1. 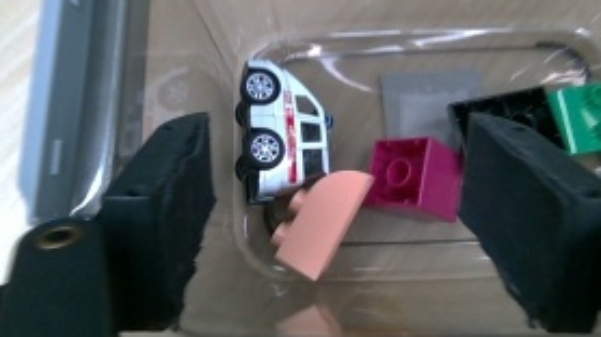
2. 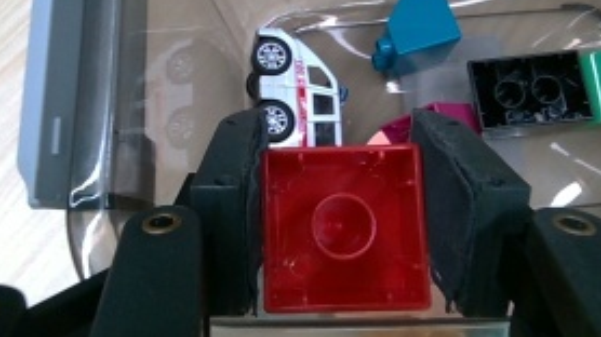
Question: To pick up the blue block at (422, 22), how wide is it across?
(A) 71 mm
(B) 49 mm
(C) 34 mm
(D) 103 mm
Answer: C

